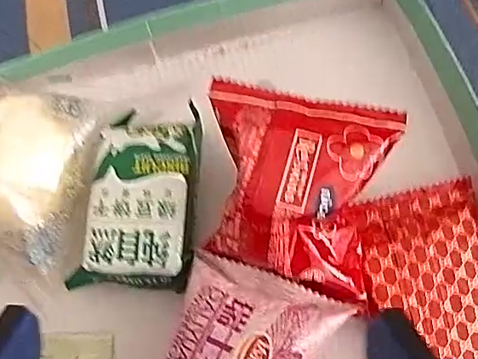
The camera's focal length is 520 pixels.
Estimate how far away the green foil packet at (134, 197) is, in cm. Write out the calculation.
True size ≈ 6.5 cm
Opposite edges: (128, 284), (141, 124)
Apparent size = √((141 − 128)² + (284 − 124)²) = 161 px
Distance = focal length × true size / apparent size = 520 × 6.5 / 161 = 21.0 cm
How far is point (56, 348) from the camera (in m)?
0.207
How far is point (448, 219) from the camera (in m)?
0.194
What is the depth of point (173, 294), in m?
0.213
